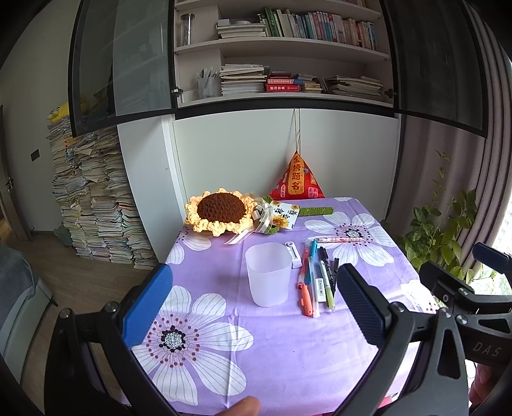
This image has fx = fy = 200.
The frosted plastic cup at x=269, y=260 width?

6.6 centimeters

The crocheted sunflower at x=221, y=211 and the purple flowered cloth at x=212, y=348: which is further from the camera?

The crocheted sunflower

